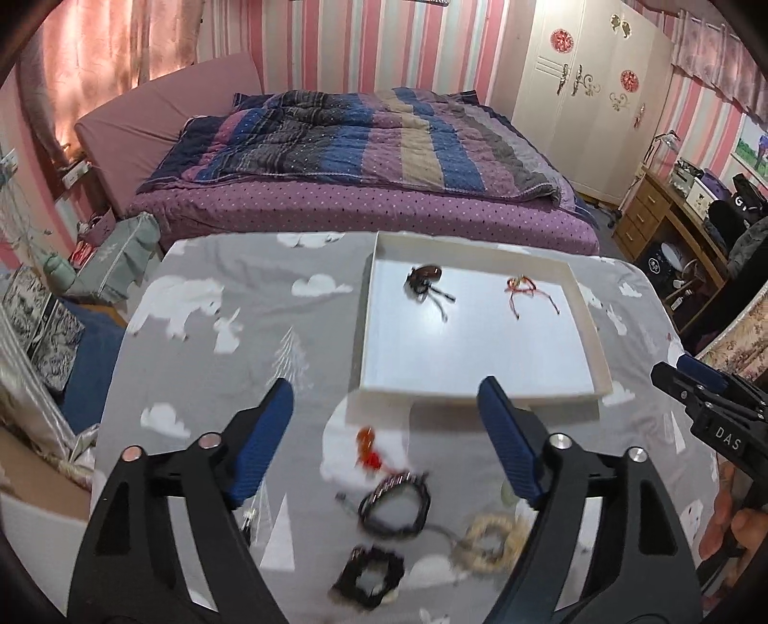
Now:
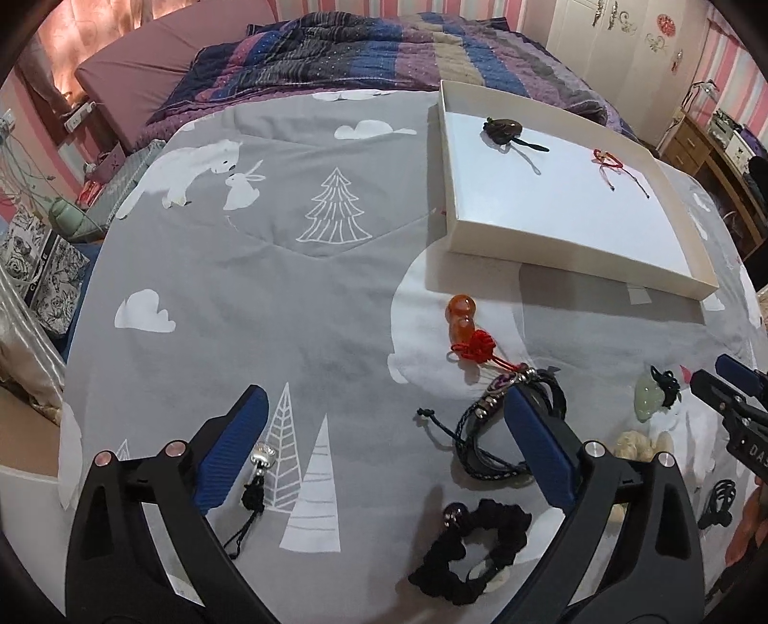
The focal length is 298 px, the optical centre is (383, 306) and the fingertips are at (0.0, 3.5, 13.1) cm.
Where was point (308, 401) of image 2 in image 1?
[275, 485]
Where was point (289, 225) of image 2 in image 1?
[260, 373]
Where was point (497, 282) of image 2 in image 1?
[394, 416]
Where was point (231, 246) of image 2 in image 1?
[221, 383]
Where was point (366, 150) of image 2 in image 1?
[313, 310]
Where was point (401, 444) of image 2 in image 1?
[328, 512]
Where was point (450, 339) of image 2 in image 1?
[357, 456]
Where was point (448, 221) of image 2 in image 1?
[362, 377]
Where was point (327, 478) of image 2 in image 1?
[287, 528]
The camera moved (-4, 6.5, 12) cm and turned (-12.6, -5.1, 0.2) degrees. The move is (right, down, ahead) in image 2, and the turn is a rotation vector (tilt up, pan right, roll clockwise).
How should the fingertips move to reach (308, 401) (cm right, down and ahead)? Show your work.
Same point in image 1: (275, 485)
Lens distortion: too large to triangulate
Estimated depth ≈ 15.7 cm
Right of the camera ≈ -4.2 cm
Down from the camera ≈ 5.3 cm
From the fingertips = (right, down, depth) − fingertips = (-4.2, 5.3, 15.7) − (0.0, 3.5, 13.1) = (-4.2, 1.8, 2.6) cm
Would the fingertips close on that exact spot? no
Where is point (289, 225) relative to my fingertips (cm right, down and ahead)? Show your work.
Same point in image 1: (260, 373)
Lens distortion: too large to triangulate
Estimated depth ≈ 20.9 cm
Right of the camera ≈ -7.1 cm
Down from the camera ≈ -6.0 cm
From the fingertips = (right, down, depth) − fingertips = (-7.1, -6.0, 20.9) − (0.0, 3.5, 13.1) = (-7.1, -9.5, 7.8) cm
Would the fingertips close on that exact spot? no
